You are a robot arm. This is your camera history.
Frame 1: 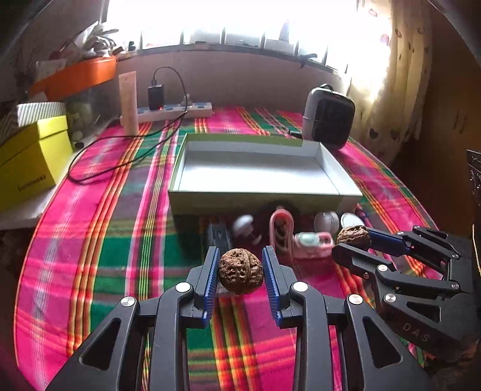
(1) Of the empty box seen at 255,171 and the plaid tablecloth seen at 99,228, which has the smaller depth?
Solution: plaid tablecloth
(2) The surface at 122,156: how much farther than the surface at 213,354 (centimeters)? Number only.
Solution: 17.2
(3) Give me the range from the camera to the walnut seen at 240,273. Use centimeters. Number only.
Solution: 9.9
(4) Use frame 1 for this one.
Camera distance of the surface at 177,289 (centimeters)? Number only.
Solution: 7.6
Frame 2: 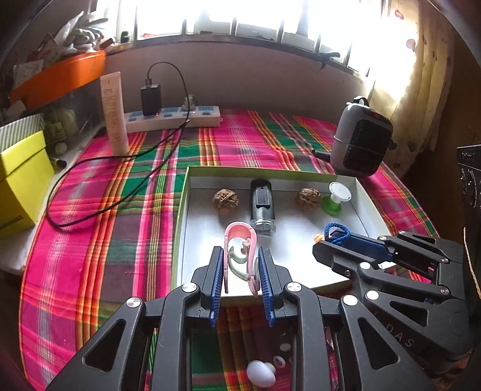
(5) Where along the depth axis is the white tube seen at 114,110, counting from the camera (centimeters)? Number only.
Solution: 21.2
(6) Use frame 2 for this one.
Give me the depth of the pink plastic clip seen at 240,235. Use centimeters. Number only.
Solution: 12.8
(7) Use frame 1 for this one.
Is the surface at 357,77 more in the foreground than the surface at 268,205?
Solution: No
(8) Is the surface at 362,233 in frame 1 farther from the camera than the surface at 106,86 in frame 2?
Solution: No
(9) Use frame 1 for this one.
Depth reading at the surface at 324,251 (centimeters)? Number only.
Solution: 17.5
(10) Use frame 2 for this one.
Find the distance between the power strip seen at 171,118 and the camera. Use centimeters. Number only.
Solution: 33.2
